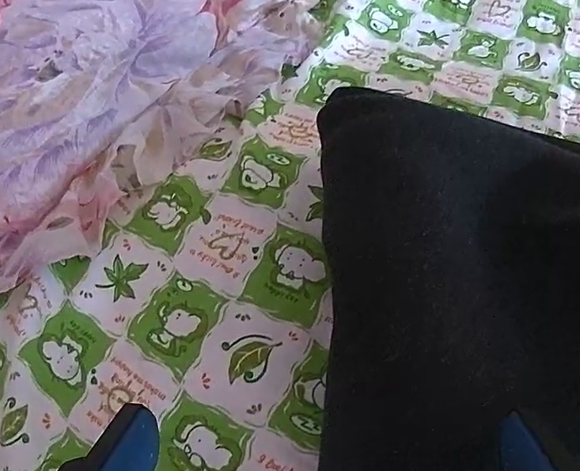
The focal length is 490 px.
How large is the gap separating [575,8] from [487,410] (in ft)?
1.141

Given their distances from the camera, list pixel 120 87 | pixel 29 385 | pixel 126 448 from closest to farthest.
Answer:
pixel 126 448 < pixel 29 385 < pixel 120 87

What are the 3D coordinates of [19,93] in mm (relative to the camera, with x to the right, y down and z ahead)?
(-159, -85, 246)

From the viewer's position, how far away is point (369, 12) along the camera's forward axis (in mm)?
354

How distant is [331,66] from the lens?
0.326 meters

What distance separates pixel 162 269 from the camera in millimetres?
240

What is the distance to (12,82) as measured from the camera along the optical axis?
0.807 ft

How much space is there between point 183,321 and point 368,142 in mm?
117

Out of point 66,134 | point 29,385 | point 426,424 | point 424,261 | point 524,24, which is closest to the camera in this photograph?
point 426,424

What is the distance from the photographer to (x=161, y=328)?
22.0 centimetres

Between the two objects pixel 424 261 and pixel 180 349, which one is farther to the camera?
pixel 180 349

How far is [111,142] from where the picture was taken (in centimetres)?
27.3

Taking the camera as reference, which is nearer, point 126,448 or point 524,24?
point 126,448

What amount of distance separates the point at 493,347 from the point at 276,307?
0.108m

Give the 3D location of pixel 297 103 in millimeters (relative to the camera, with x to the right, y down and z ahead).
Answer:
(4, -88, 315)

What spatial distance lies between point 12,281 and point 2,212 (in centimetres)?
5.3

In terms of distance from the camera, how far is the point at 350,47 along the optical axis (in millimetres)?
341

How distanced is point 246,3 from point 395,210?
252 millimetres

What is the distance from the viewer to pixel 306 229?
9.64 inches

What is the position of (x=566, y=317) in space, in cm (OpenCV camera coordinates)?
(9.1, 2.6, 14.0)

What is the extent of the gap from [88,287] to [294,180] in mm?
122

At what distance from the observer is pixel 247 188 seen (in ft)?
0.848

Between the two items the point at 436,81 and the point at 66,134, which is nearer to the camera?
the point at 66,134
